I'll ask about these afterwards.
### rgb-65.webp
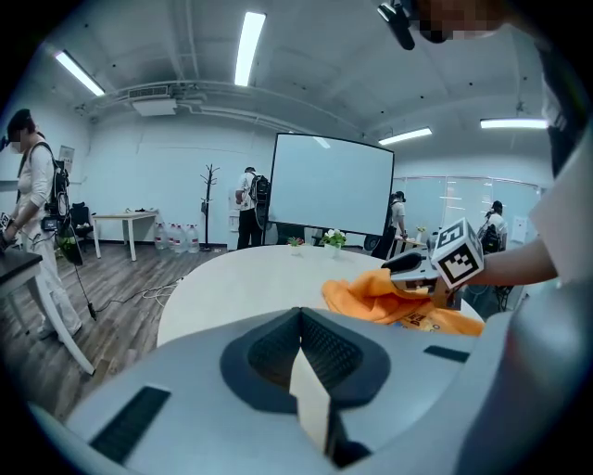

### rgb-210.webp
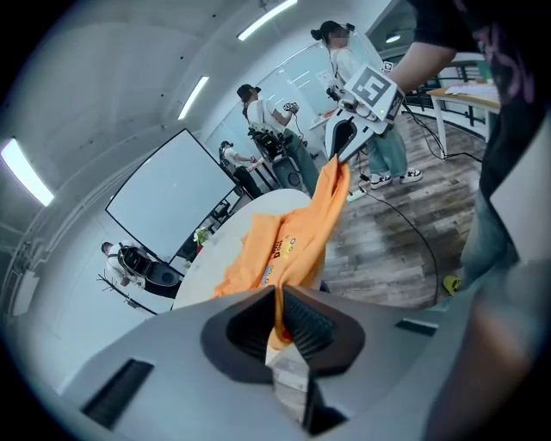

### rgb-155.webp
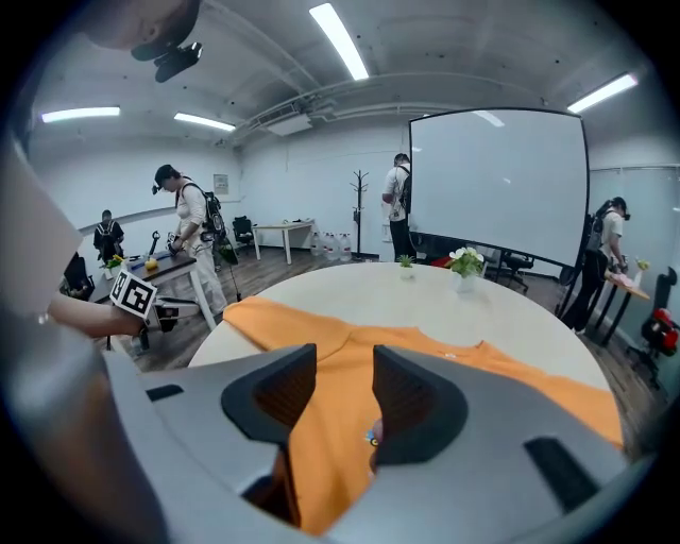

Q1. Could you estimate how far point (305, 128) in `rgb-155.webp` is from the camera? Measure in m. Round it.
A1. 2.7 meters

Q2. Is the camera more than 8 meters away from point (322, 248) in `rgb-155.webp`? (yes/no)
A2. no

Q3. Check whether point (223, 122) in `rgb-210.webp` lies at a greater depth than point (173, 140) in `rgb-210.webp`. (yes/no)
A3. yes

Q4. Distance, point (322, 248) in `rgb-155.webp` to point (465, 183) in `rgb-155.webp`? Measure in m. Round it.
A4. 3.0 meters

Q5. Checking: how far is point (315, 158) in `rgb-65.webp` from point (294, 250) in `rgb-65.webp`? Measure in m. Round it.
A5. 1.0 meters

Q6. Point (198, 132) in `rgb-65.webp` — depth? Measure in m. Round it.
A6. 2.2 meters

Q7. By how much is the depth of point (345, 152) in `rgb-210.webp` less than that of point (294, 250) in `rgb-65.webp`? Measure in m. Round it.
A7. 0.5 meters

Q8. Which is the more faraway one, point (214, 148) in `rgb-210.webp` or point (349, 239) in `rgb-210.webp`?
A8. point (214, 148) in `rgb-210.webp`

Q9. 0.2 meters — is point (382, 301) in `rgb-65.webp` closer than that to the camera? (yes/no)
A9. no

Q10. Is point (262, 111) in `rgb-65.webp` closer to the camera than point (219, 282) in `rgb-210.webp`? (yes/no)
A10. no

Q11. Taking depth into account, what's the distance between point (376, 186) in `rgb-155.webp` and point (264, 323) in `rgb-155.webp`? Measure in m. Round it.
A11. 3.1 meters

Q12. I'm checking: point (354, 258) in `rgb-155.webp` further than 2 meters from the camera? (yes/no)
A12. yes

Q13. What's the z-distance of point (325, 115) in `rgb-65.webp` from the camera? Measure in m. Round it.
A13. 2.7 meters

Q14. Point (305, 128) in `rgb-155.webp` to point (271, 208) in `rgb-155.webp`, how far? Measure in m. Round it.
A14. 2.2 meters

